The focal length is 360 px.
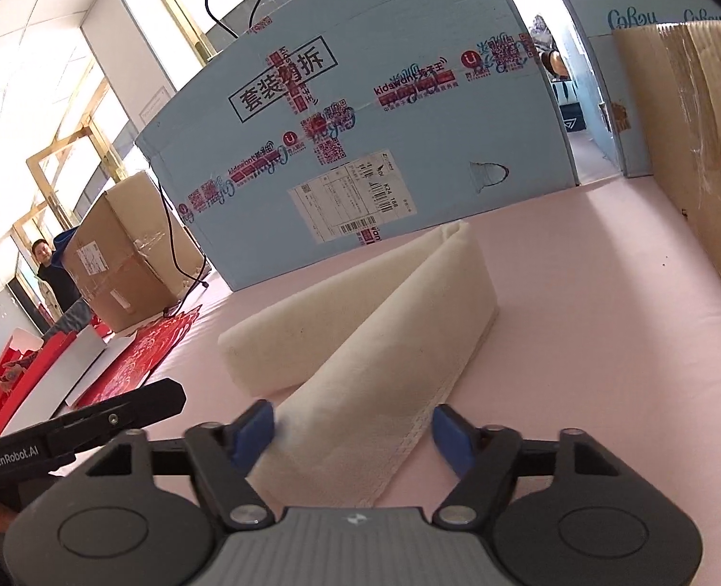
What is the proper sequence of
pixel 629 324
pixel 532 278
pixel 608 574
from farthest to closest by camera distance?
pixel 532 278 → pixel 629 324 → pixel 608 574

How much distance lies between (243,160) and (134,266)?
0.422 m

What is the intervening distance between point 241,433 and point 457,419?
6.8cm

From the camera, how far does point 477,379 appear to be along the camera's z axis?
172 millimetres

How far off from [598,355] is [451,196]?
9.16 inches

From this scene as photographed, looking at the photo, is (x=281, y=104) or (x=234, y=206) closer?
(x=281, y=104)

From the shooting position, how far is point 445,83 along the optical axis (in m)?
0.276

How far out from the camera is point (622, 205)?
23.4 cm

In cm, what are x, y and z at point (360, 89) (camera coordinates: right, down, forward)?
(0.0, -19.5, 30.3)

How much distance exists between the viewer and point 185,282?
0.688 m

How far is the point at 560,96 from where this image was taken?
384 millimetres

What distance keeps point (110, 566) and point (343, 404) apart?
9.8 cm

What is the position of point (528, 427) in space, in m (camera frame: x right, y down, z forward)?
(0.074, 0.057, 0.137)

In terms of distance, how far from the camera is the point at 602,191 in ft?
0.867

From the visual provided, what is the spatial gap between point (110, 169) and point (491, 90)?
11.876ft

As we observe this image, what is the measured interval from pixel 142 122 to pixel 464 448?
2.458 metres

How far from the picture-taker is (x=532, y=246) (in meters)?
0.248

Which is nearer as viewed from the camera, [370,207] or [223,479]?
[223,479]

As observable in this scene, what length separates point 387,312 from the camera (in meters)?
0.142

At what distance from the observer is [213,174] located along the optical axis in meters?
0.403

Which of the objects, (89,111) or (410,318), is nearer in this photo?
(410,318)

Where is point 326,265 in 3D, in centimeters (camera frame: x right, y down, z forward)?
(-3.8, -3.1, 40.7)

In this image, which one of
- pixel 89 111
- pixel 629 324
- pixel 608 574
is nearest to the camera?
pixel 608 574
